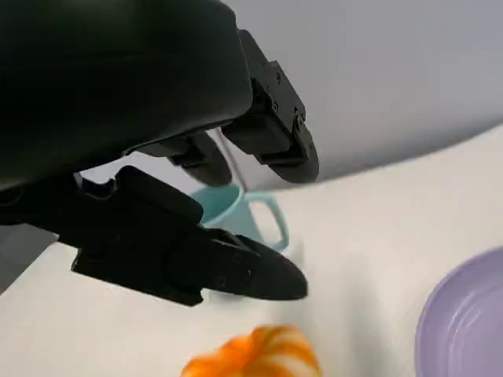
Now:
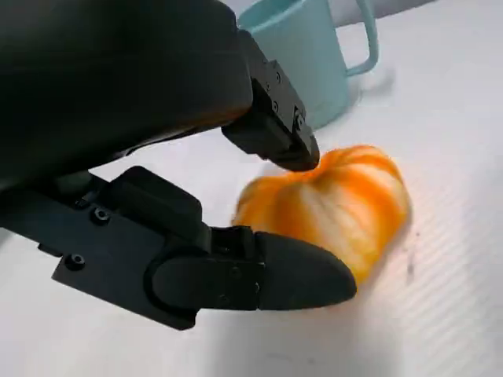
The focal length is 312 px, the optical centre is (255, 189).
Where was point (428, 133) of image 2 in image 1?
[332, 303]
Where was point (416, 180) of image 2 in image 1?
[327, 350]
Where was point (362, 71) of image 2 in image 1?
[278, 247]
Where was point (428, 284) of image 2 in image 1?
out of view
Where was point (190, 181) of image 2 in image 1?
[127, 347]
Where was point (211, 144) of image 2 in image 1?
[147, 303]
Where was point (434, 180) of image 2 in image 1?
[339, 351]
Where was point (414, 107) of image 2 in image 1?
[320, 276]
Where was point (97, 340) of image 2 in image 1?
out of view
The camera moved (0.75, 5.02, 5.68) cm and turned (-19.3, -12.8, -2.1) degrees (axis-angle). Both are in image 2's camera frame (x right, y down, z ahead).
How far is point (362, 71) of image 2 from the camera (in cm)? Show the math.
In image 1: (278, 247)
Lens distortion: small
Without the rotation = (278, 247) rotated by (19.3, 12.8, 2.1) degrees = (350, 143)
Parallax in y = 143 - 71 = 72 px
Pixels from centre = 143 - 189 = -46 px
Depth = (focal length * move down - pixels from centre * move ahead) / parallax = (312 * 5.02 - (-46) * 5.68) / 72 = (1566.24 - (-261.28)) / 72 = 1827.52 / 72 = 25.4 cm
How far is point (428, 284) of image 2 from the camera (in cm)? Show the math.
In image 1: out of view, so can't triangulate
Depth ≈ 14.4 cm
